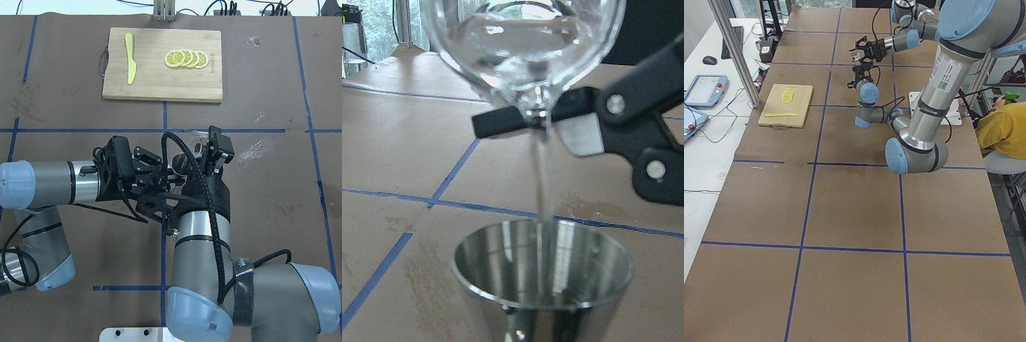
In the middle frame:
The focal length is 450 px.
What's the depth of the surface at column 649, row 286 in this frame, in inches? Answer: 17.0
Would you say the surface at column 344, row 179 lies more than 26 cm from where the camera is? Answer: yes
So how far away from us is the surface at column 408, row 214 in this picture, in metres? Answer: 0.533
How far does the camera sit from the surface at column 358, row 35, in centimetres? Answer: 125.4
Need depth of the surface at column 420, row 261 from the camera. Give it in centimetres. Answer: 45.5
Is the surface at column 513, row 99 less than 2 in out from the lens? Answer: no
